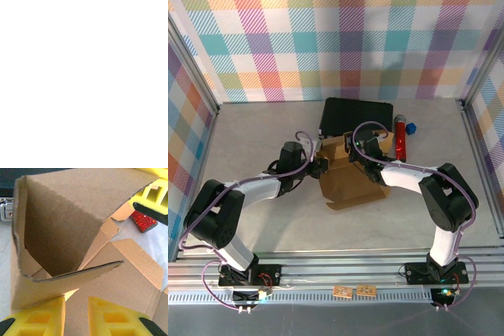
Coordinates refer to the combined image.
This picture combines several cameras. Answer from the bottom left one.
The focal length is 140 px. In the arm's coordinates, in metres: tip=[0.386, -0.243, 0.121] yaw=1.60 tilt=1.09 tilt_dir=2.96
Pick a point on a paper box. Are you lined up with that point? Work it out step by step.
Paper box: at (60, 227)
Going straight down, the gripper lands at: (47, 322)
Offset right in the picture ≈ -0.025 m (as if seen from straight overhead; perspective puts the point's pixel right of the landing spot)
Offset up in the picture ≈ 0.018 m
Picture right, in the arm's axes = (cos(yaw), sin(yaw)) = (cos(1.60), sin(1.60)) = (-0.029, 1.000)
Picture up, in the arm's axes = (-sin(yaw), cos(yaw)) = (-1.000, -0.029)
Move = offset right * picture right + offset up * picture up = -0.025 * (-0.029, 1.000) + 0.018 * (-1.000, -0.029) = (-0.017, -0.026) m
Goal = tip + move = (0.386, -0.243) + (-0.017, -0.026) = (0.369, -0.269) m
Distance to move = sqrt((-0.017)^2 + (-0.026)^2) = 0.031 m
Lined up (within 0.02 m)? 0.031 >= 0.02, so no
